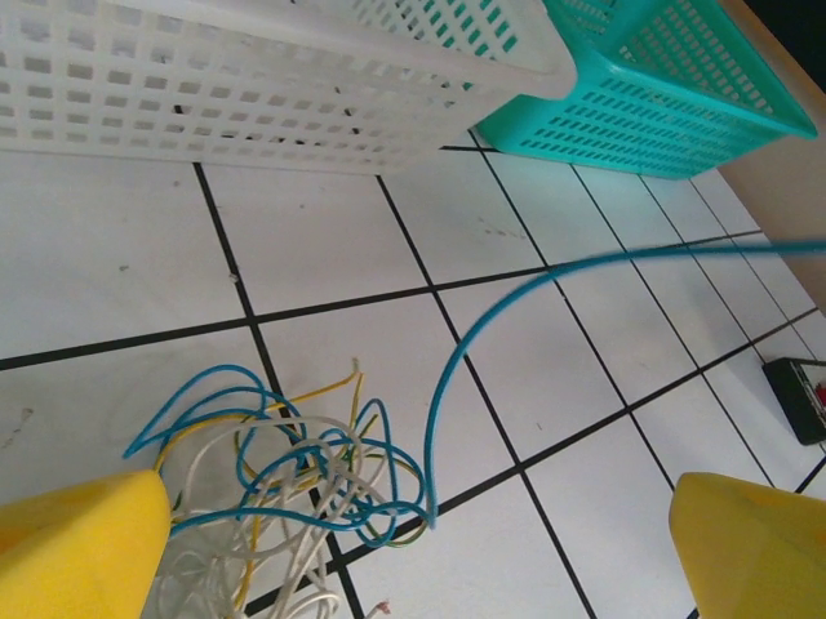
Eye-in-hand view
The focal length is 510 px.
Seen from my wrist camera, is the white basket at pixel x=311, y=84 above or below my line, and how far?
2.5 inches up
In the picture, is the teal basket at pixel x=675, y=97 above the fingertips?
yes
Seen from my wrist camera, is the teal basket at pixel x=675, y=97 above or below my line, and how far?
2.0 inches up
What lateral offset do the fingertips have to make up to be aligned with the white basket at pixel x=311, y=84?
1.5 inches left
